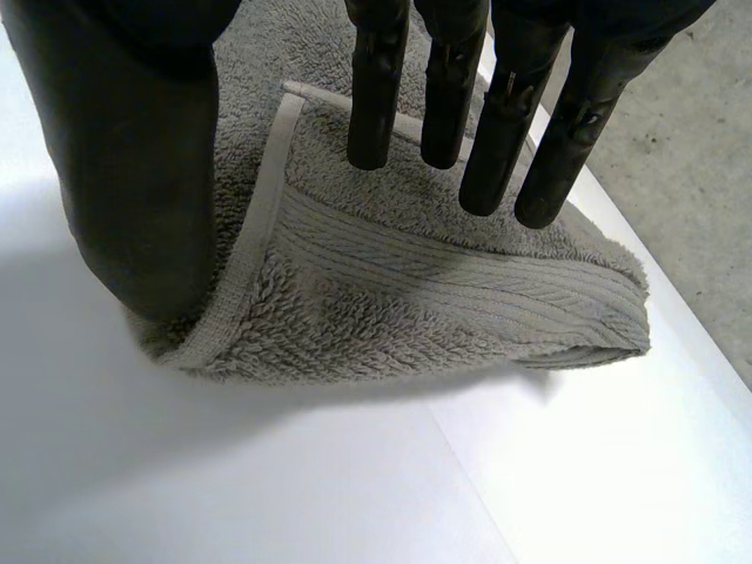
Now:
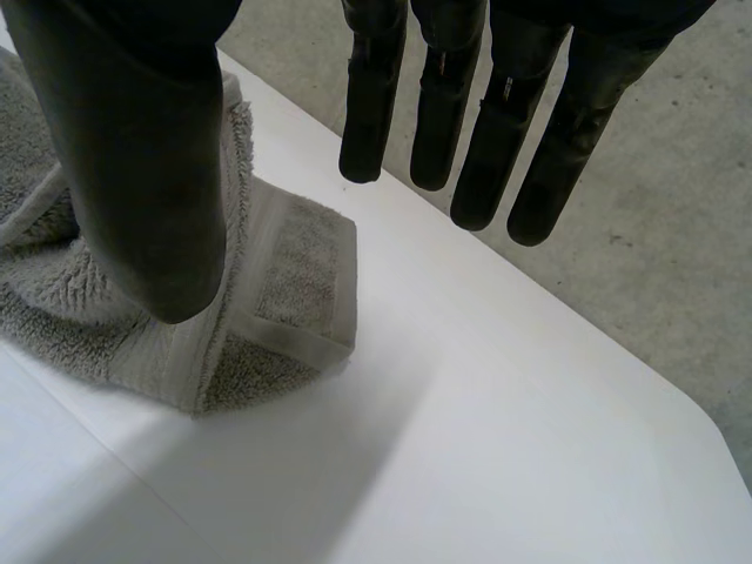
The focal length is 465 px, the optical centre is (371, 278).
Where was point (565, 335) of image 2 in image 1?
[694, 343]
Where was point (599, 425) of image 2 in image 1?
[718, 435]
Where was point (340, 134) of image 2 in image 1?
hidden
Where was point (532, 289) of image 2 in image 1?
[668, 288]
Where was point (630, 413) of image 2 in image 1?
[747, 442]
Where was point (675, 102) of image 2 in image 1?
out of view
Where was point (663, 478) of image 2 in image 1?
out of view
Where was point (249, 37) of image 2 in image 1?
out of view
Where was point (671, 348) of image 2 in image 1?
out of view
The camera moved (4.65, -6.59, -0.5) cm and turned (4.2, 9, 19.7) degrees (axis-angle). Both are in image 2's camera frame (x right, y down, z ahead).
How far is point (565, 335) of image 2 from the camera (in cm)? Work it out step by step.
Match in image 1: (694, 343)
Lens distortion: small
With the camera's turn undone = (694, 343) rotated by (-4.2, -9, -19.7) degrees = (606, 278)
Shift in y = 278 − 335 = -57 px
Pixels from centre = 278 − 278 = 0 px
Depth = (focal length × move down − pixels from centre × move ahead) ÷ shift = (465 × (-6.59) − 0 × (-0.5)) ÷ (-57) = (-3064.35 − 0) ÷ (-57) = -3064.35 ÷ (-57) = 53.8 cm
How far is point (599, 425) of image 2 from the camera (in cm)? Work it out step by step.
Match in image 1: (718, 435)
Lens distortion: small
With the camera's turn undone = (718, 435) rotated by (-4.2, -9, -19.7) degrees = (655, 350)
Shift in y = 350 − 425 = -75 px
Pixels from centre = 350 − 278 = 72 px
Depth = (focal length × move down − pixels from centre × move ahead) ÷ shift = (465 × (-6.59) − 72 × (-0.5)) ÷ (-75) = (-3064.35 − (-36)) ÷ (-75) = -3028.35 ÷ (-75) = 40.4 cm
